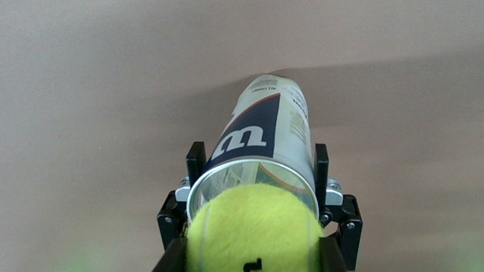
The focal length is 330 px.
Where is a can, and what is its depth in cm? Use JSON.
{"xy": [262, 146], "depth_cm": 18.8}
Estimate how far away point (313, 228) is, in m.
0.145
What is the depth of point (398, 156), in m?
0.403
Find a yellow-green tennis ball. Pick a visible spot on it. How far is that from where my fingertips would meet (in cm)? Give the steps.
Where the fingertips would meet: at (253, 251), depth: about 16.4 cm
Yellow-green tennis ball: at (253, 270), depth: about 12.8 cm
Ahead = object depth - fingertip depth = 12.8 - 16.4 = -3.6 cm
Right of the fingertips: about 0.2 cm
Down from the fingertips: about -0.5 cm
Total distance = sqrt(ahead^2 + right^2 + down^2) = sqrt((-3.6)^2 + 0.2^2 + (-0.5)^2) = 3.6 cm
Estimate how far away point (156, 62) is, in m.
0.376
